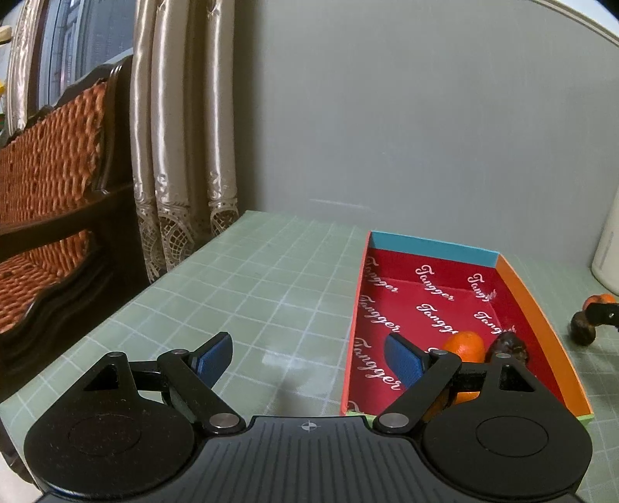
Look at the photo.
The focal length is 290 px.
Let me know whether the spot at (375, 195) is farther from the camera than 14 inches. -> Yes
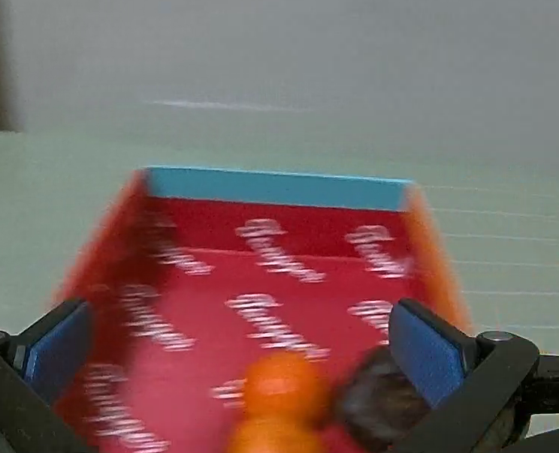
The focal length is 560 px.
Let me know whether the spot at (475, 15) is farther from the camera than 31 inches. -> No
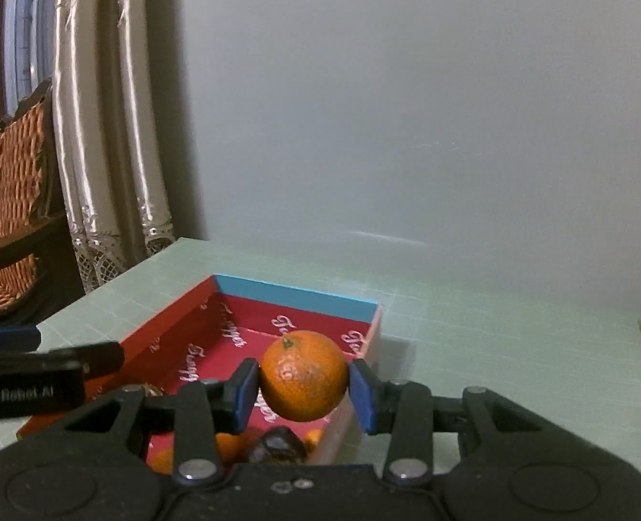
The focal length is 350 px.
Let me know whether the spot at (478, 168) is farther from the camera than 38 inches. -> No
